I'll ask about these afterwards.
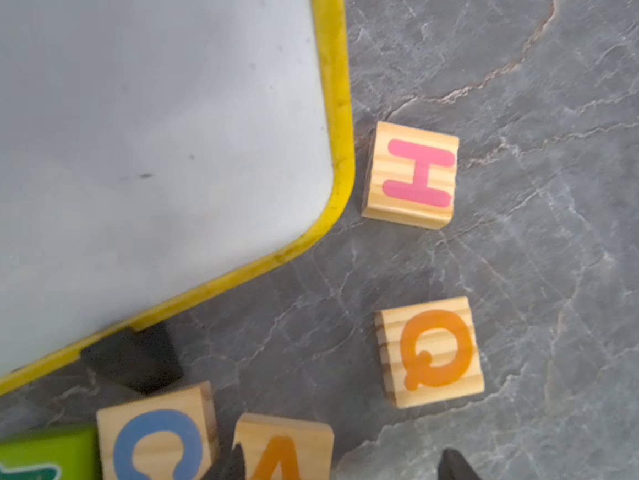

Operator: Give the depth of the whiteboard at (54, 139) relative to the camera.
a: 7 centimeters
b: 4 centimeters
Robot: a
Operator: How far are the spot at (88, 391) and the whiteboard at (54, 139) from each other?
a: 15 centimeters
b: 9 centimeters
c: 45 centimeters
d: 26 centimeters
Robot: b
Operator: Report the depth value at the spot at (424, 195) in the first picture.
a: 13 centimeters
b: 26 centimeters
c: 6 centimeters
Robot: a
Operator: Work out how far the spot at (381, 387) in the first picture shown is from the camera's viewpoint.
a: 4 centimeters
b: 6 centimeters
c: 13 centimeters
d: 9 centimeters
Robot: c
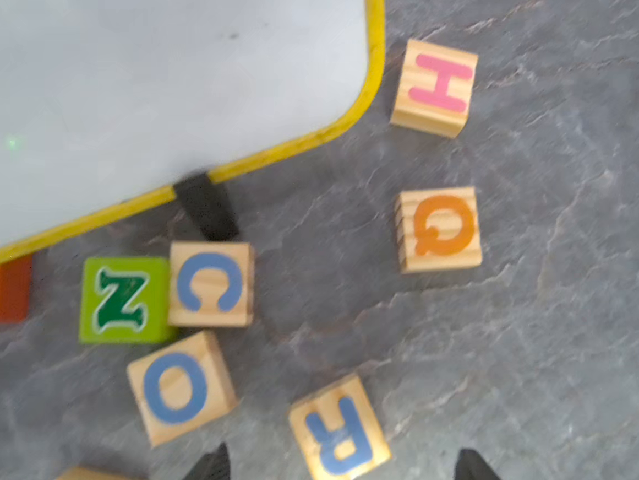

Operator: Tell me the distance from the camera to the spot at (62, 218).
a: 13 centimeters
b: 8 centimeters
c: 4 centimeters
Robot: a
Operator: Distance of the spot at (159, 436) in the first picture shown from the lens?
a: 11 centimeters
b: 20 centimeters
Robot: a
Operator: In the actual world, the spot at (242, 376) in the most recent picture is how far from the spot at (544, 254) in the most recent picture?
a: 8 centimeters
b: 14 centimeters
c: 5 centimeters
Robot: b
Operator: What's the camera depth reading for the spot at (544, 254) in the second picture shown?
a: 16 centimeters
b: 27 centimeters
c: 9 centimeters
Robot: a
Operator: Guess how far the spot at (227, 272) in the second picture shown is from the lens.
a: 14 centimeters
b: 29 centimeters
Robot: a
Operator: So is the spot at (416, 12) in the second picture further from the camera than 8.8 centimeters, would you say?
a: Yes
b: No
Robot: a
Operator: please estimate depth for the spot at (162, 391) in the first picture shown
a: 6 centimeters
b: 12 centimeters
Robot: b
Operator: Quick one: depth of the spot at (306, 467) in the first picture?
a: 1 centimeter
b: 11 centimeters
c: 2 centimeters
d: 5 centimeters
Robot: b
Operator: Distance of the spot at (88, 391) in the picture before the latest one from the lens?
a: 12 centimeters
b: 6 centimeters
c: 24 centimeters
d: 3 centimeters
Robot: a
